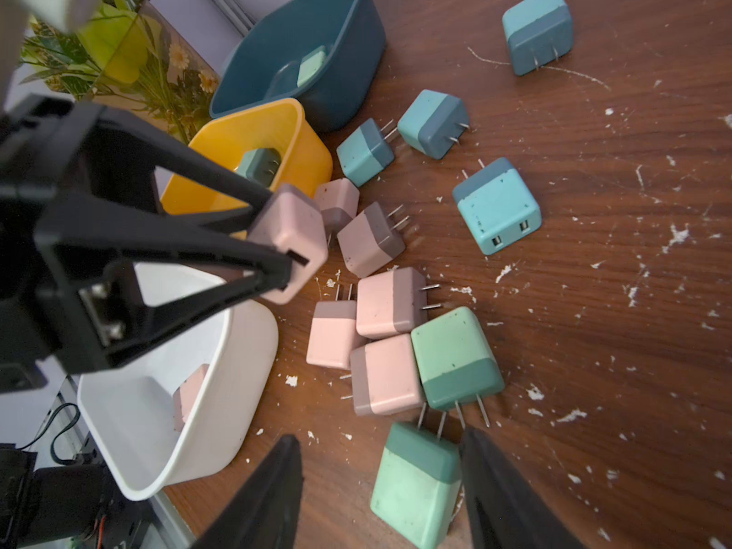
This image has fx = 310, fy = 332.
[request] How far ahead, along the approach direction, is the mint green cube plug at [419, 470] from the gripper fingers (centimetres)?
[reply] 4 cm
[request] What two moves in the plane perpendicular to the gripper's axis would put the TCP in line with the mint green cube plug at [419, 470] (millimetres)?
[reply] 25 mm right; 74 mm down
